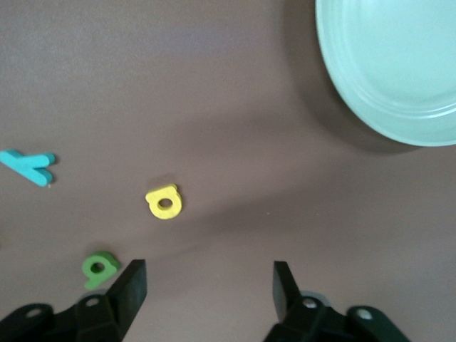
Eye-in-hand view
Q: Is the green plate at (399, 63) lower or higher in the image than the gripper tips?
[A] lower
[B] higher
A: [B]
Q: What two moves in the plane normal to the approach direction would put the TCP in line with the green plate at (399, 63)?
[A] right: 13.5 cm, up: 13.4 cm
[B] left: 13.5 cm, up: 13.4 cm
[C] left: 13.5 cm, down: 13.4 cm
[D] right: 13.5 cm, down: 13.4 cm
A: [A]
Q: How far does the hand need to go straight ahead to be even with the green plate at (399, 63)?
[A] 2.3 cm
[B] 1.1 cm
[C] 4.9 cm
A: [C]
